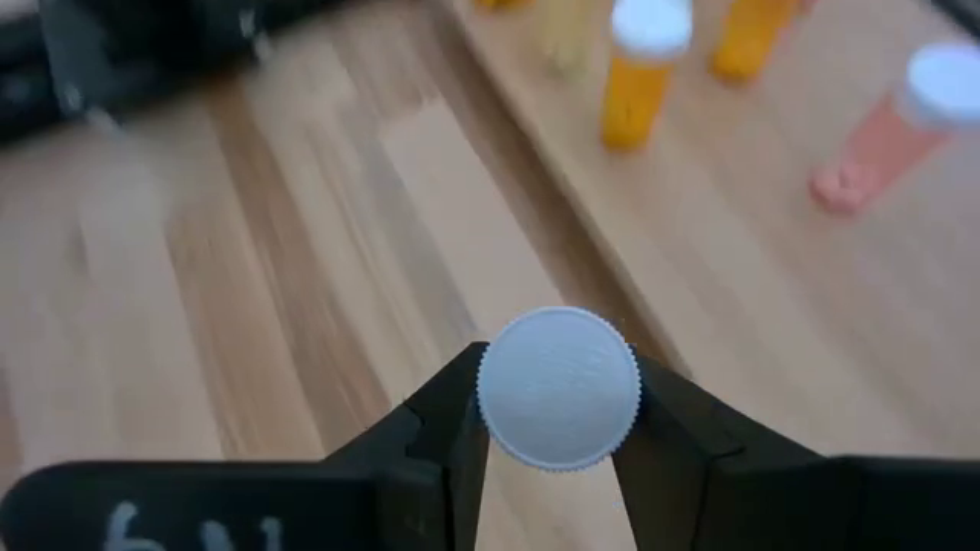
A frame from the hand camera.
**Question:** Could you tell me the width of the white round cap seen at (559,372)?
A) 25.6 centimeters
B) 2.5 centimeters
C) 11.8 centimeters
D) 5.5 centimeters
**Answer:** B

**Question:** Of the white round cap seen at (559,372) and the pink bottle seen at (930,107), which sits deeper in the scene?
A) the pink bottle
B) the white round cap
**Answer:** A

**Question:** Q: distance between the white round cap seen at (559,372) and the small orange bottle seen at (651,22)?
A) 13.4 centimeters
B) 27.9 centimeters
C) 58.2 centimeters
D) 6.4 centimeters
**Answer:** A

